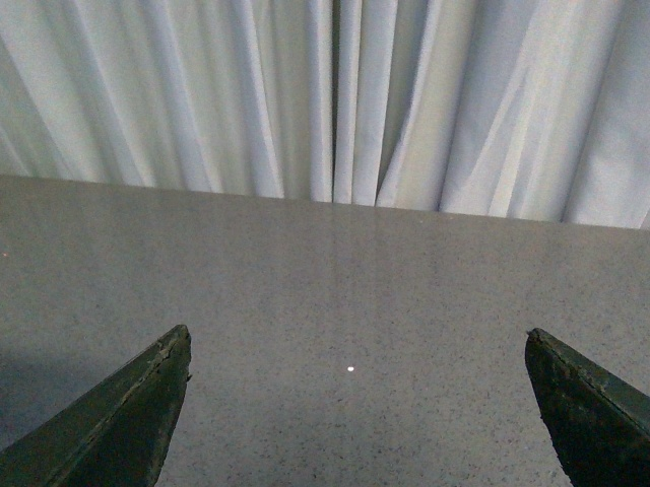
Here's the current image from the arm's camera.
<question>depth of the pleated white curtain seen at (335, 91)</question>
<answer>59.6 cm</answer>
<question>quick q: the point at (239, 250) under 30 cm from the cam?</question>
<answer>no</answer>
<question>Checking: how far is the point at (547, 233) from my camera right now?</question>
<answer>59.4 cm</answer>
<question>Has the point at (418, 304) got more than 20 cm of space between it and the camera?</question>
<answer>yes</answer>
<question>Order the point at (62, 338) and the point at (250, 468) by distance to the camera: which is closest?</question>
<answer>the point at (250, 468)</answer>
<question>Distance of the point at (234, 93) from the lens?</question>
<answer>64.9 cm</answer>
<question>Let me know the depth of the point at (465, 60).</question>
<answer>53.3 cm</answer>
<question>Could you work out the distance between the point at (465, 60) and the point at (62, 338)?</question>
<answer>59.2 cm</answer>
